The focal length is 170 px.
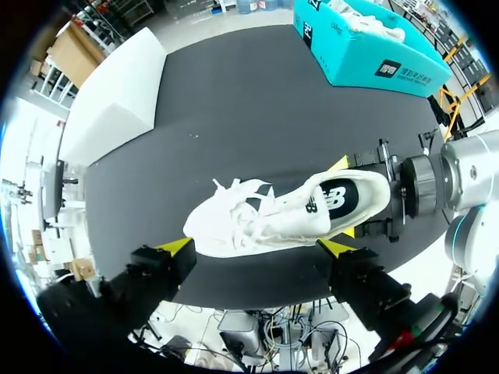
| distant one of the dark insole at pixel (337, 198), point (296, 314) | point (296, 314) |
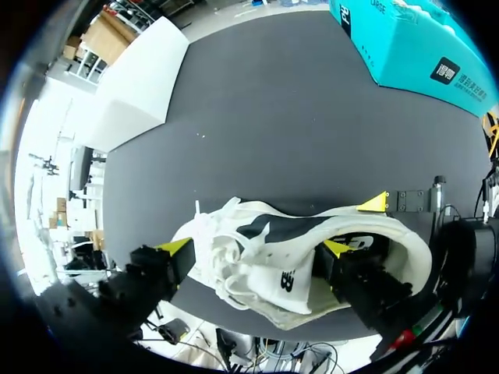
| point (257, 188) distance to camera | 9 inches |
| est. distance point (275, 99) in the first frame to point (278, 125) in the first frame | 2 inches |
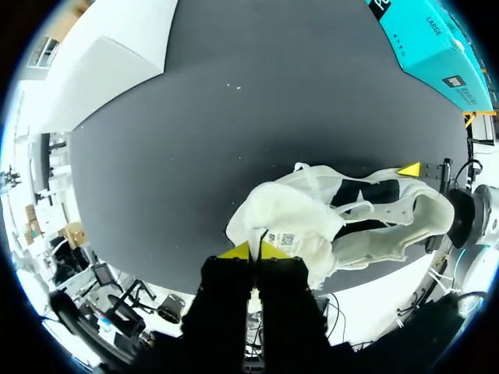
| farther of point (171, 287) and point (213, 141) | point (171, 287) |
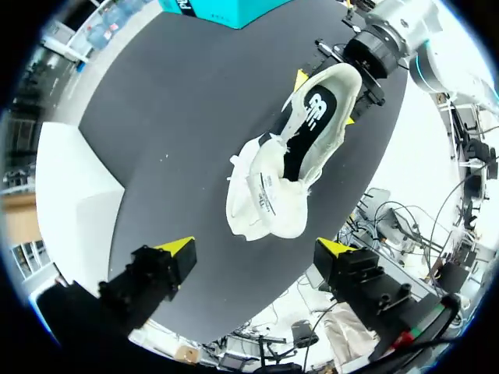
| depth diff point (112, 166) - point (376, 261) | 8 inches |
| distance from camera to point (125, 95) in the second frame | 8 inches |
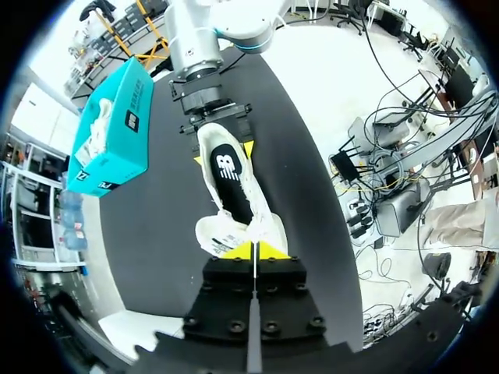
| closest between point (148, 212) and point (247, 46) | point (247, 46) |
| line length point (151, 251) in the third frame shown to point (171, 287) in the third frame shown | 4 inches |
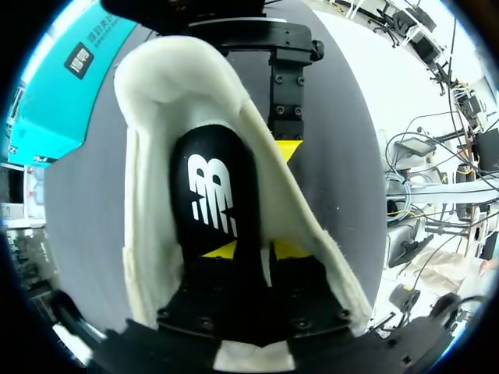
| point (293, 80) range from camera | 3 inches |
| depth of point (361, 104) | 6 inches |
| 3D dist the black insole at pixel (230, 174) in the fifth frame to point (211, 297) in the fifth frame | 10 inches |
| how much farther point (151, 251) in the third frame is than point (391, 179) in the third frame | 3 inches |
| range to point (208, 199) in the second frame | 9 inches |
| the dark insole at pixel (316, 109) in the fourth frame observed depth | 9 inches |
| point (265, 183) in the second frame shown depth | 8 inches |
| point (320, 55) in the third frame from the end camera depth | 7 inches |
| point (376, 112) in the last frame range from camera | 39 inches |
